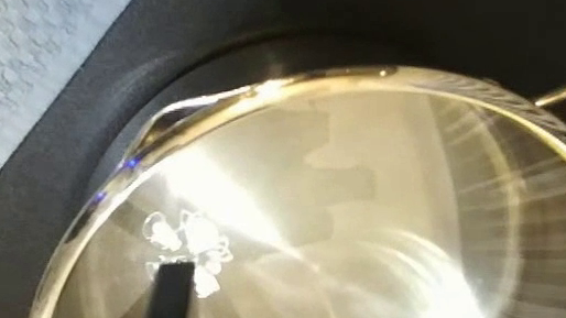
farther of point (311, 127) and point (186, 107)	Point (311, 127).
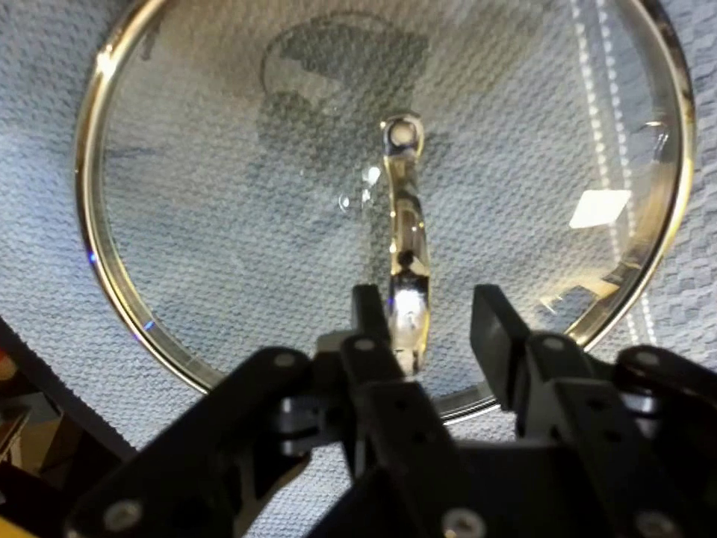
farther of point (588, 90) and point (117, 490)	Point (588, 90).
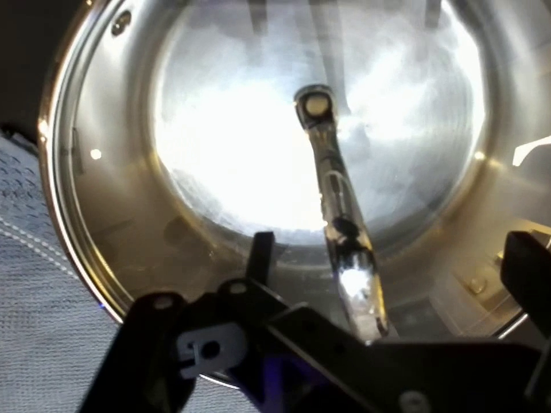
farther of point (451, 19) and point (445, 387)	Point (451, 19).
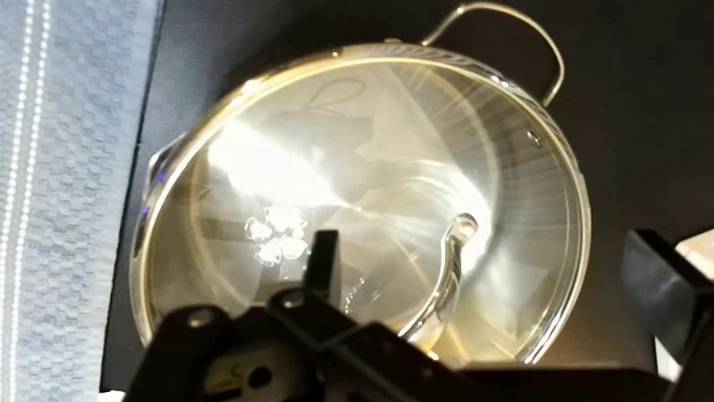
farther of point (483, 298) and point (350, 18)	Point (483, 298).
